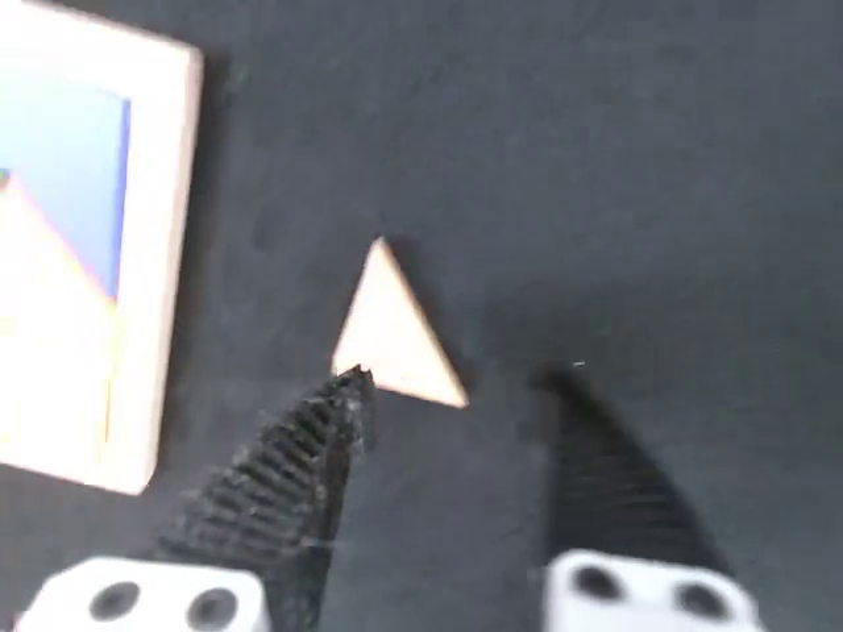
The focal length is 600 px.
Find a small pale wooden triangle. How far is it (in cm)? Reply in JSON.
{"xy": [387, 336], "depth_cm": 15.2}
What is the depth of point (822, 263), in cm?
14.3
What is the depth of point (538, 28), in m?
0.12
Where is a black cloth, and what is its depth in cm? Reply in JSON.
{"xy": [601, 181], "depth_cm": 13.4}
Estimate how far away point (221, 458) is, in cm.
16.9
